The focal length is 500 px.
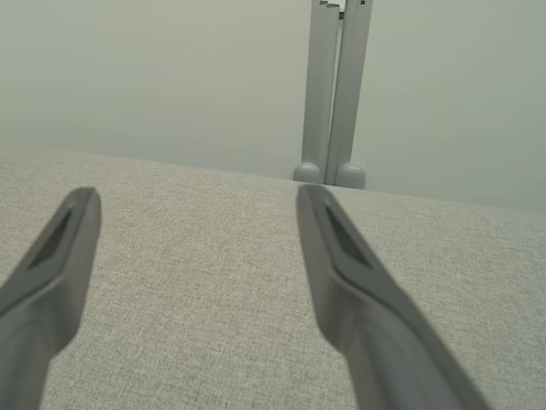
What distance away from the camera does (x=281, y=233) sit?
348 mm

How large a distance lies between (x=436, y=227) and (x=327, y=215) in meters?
0.289

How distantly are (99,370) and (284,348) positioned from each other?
0.092m

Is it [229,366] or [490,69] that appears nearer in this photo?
[229,366]

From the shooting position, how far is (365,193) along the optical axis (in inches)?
16.44

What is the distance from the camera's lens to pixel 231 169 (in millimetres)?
721

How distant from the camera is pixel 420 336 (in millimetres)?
79

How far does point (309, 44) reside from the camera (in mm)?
618

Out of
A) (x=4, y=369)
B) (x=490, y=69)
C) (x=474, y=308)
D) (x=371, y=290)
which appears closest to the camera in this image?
(x=4, y=369)

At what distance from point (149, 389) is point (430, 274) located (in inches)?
7.16

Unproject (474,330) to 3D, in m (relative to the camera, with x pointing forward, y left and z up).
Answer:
(0.285, -0.102, -0.064)

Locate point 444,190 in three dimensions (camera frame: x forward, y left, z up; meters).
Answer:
(0.706, -0.222, 0.021)

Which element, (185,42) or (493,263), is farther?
(185,42)

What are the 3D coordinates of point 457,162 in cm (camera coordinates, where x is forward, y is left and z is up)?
(68.4, -23.3, 5.7)

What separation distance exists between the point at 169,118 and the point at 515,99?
0.433 meters

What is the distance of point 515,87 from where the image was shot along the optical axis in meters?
0.624

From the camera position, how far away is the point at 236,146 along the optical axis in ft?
2.301

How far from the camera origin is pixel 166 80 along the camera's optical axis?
26.00 inches

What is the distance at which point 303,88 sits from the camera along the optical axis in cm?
64.9

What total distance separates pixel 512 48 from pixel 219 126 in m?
0.359

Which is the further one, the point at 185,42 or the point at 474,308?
the point at 185,42

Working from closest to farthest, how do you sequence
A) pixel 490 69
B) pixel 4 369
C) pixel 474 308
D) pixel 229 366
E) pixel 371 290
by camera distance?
pixel 4 369 < pixel 371 290 < pixel 229 366 < pixel 474 308 < pixel 490 69

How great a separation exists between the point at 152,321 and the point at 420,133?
19.73 inches
